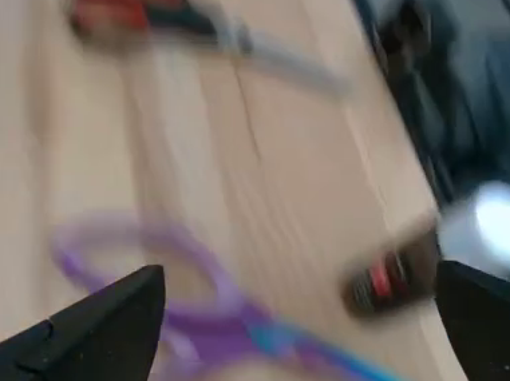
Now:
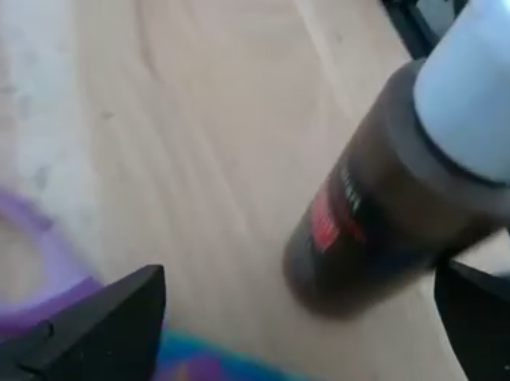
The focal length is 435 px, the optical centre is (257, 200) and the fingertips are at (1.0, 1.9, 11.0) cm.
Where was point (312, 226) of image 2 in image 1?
[370, 274]
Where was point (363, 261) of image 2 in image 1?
[398, 297]
